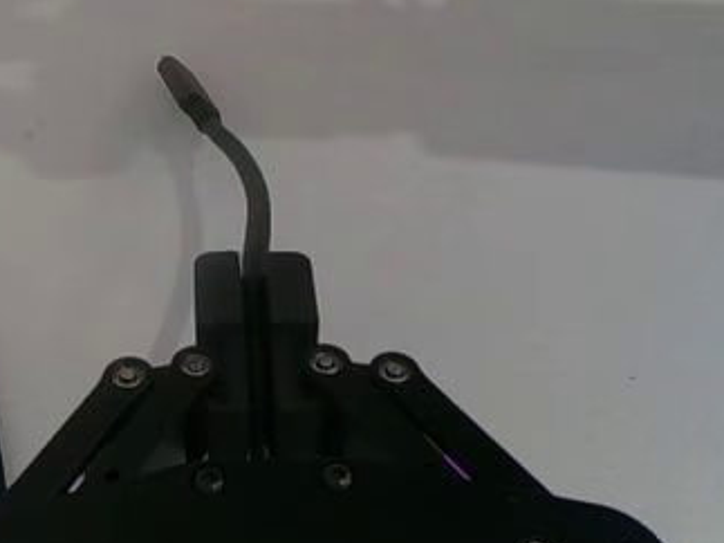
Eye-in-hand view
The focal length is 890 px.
Estimate how far from the lens the spot at (135, 189) is. I need it in cm. A rough figure will do. Return JSON.
=> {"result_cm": 25}
From the camera's point of view, is the spot at (10, 117) more than 43 cm away? Return JSON.
=> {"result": false}
distance camera the spot at (216, 427)
I need it in cm. A rough figure will do. Return JSON.
=> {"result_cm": 14}
Of the spot at (285, 492) and the spot at (153, 50), which sits deeper in the scene? Return JSON.
=> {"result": "spot at (153, 50)"}
In the actual world, the spot at (10, 117) is how far from the spot at (135, 189) in cm? A rough figure will do. Return JSON.
=> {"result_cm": 5}
Looking at this photo, what's the depth of the spot at (440, 77) in cm? A rough figure will do. Return JSON.
=> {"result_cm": 28}
distance camera the spot at (657, 371)
I need it in cm. A rough figure will do. Return JSON.
=> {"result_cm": 23}
How much is the distance from the spot at (440, 77) to the spot at (153, 50) in cm? A rough figure will do. Return JSON.
=> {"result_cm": 9}
